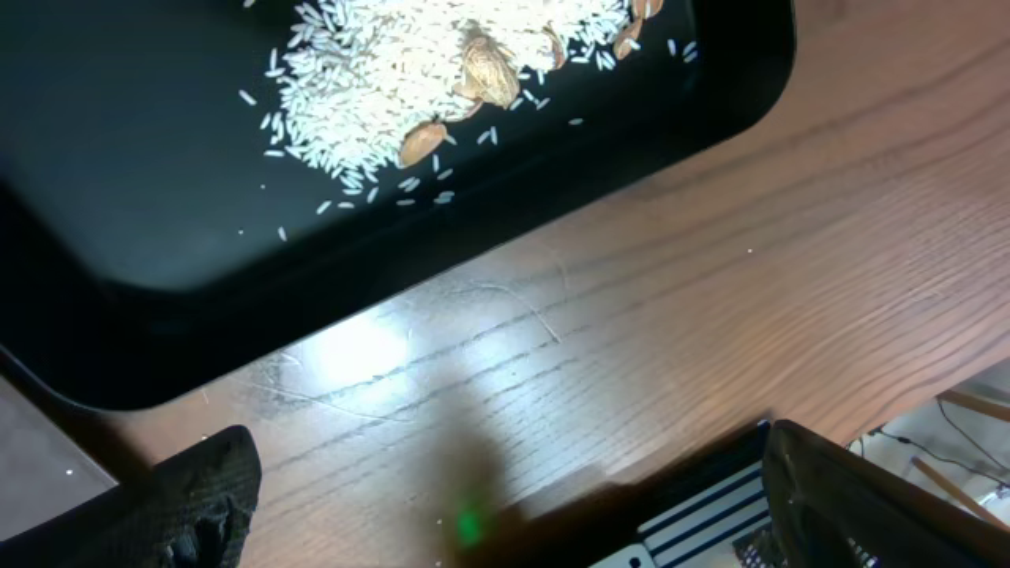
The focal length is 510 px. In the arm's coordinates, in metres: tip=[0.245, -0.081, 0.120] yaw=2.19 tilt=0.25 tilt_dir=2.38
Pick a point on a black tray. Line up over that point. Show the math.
Black tray: at (152, 298)
Going straight down, the gripper lands at: (435, 283)
Error right in the image ≈ -0.106 m
Error up in the image ≈ -0.013 m
Image right, in the arm's axes = (cos(yaw), sin(yaw)) = (cos(2.19), sin(2.19)) = (-0.580, 0.814)
Image up, in the arm's axes = (-sin(yaw), cos(yaw)) = (-0.814, -0.580)
Move = error right · image right + error up · image up = -0.106 · (-0.580, 0.814) + (-0.013) · (-0.814, -0.580) = (0.072, -0.079) m
New position = tip + move = (0.245, -0.081) + (0.072, -0.079) = (0.317, -0.160) m
Distance to move = √(0.072² + (-0.079)²) = 0.107 m
Already lined up (within 0.02 m)? 0.107 ≥ 0.02, so no
